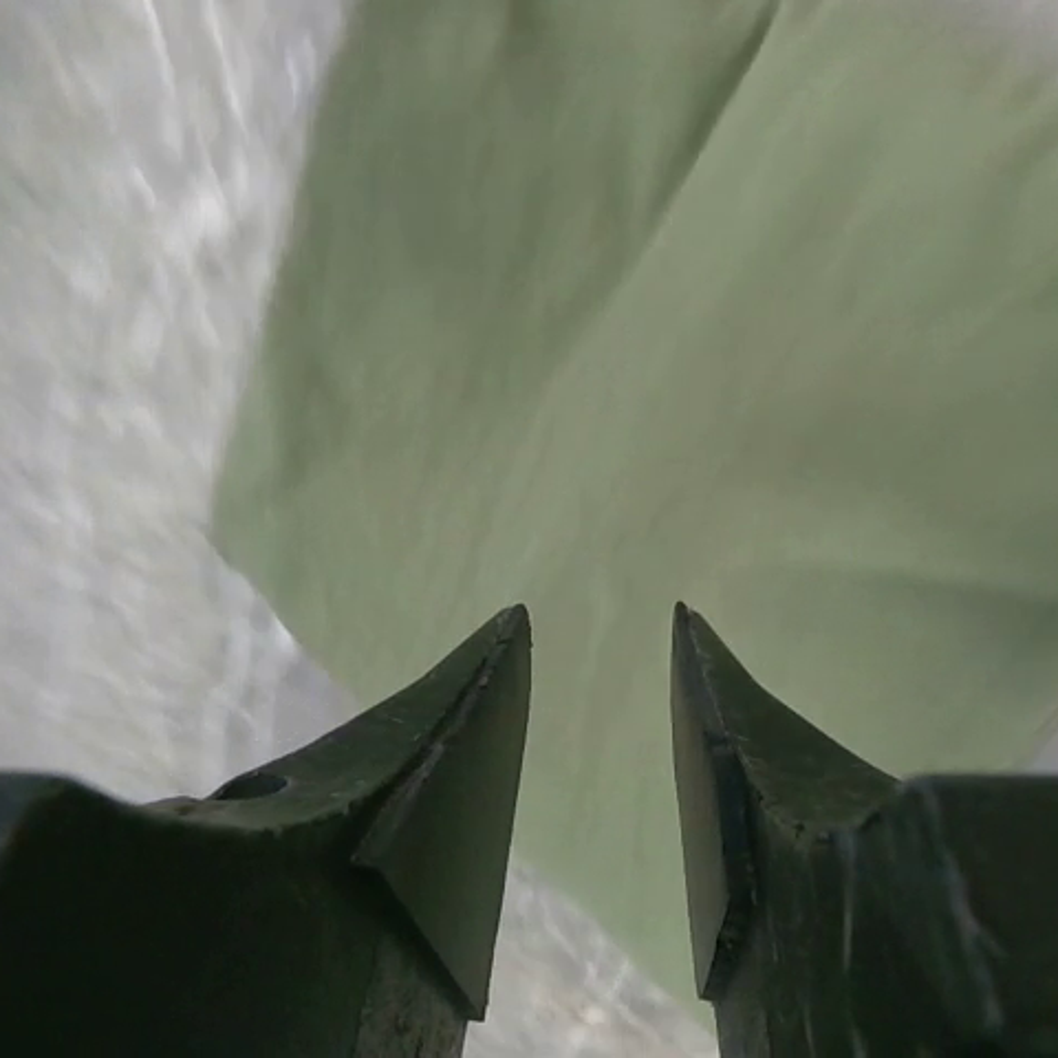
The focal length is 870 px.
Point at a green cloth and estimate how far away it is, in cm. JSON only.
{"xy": [803, 320], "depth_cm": 20.7}
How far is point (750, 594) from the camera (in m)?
0.229
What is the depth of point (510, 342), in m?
0.253
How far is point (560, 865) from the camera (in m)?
0.284
